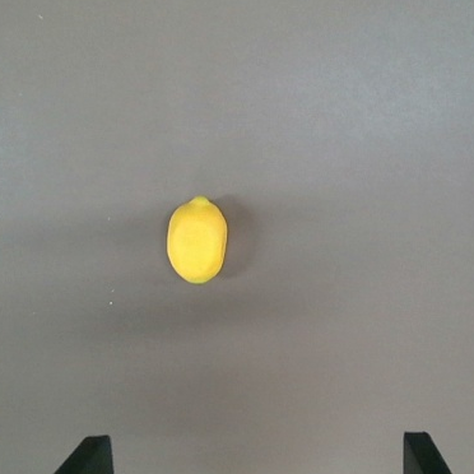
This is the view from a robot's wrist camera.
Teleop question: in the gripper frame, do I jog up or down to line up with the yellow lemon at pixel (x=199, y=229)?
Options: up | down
up

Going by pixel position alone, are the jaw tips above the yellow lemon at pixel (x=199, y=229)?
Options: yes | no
no

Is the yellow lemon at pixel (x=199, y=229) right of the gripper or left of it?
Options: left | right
left

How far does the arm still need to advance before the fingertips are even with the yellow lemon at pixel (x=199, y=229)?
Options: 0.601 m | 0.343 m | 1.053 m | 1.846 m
0.343 m

